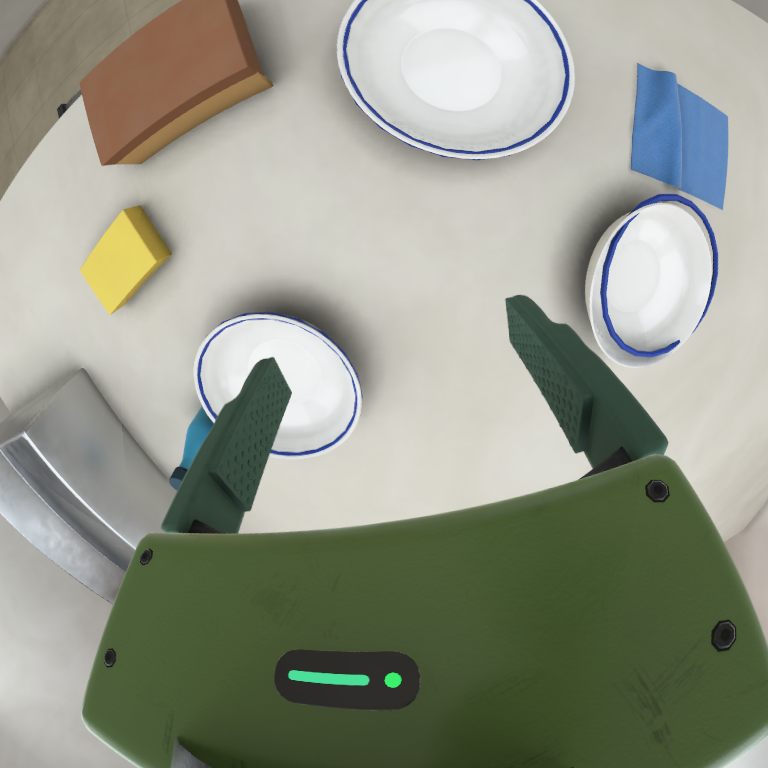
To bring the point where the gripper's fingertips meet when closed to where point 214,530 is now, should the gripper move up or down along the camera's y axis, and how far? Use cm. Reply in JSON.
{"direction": "down", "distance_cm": 5.4}

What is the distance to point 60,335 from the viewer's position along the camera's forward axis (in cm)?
37.6

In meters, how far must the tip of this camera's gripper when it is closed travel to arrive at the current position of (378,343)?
0.249

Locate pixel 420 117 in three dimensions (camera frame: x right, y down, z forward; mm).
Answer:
(34, -245, 238)

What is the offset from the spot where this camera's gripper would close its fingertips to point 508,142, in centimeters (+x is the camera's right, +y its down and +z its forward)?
(10.7, -19.7, 8.2)

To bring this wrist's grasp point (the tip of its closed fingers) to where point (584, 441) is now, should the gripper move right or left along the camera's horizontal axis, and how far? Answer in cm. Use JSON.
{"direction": "right", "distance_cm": 5.4}

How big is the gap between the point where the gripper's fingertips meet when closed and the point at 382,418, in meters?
0.318

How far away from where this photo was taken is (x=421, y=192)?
294 millimetres

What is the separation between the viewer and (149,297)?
0.352m

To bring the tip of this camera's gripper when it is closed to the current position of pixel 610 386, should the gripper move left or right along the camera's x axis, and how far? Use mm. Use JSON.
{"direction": "right", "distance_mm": 55}

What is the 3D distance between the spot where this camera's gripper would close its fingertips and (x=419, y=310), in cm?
23.5

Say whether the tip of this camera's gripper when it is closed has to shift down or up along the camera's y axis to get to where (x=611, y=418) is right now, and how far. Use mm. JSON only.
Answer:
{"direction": "down", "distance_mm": 24}

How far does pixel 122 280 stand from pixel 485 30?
477 mm

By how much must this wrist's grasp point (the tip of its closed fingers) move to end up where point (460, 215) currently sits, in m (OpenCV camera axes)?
(0.075, -0.156, 0.161)

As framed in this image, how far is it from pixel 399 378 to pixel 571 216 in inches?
11.24

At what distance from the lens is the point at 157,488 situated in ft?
1.727

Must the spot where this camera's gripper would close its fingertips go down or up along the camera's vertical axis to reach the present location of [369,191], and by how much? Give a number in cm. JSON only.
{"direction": "up", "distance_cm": 17.5}

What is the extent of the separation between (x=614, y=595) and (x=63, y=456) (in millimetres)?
614

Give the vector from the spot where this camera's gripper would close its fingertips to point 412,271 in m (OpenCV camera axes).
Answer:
(0.027, -0.104, 0.197)

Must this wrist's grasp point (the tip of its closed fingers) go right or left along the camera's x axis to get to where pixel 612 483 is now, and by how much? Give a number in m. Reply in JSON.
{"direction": "right", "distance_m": 0.031}
